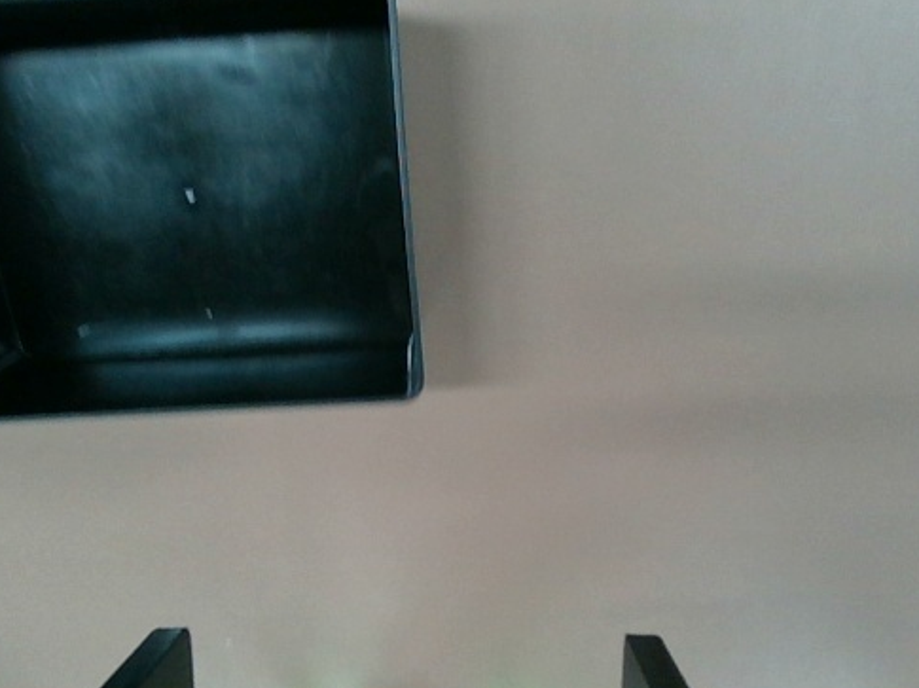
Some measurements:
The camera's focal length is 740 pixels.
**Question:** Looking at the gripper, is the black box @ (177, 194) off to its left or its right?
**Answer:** Left

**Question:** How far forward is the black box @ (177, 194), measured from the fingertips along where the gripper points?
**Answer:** About 14.6 inches

